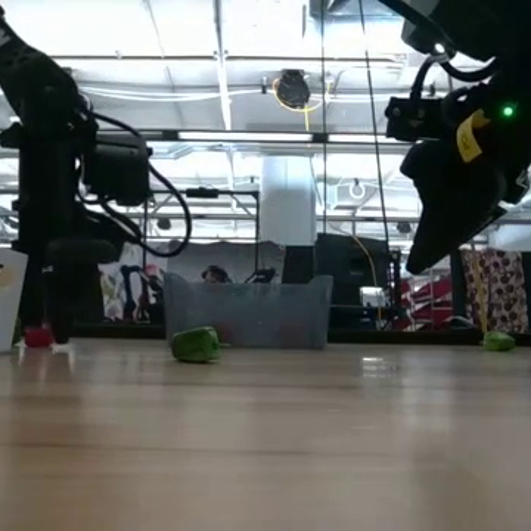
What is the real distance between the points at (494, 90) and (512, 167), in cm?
5.5
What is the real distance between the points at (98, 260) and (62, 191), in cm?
9.9
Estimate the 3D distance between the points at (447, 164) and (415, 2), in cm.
12.1
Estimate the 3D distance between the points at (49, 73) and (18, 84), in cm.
3.2
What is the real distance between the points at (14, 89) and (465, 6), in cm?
40.4
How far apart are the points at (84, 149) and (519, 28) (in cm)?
40.2
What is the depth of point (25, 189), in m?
0.481
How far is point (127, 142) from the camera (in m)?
0.540
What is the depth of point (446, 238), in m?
0.362
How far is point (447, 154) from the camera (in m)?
0.300
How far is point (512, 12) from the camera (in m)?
0.296
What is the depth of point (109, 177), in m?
0.513
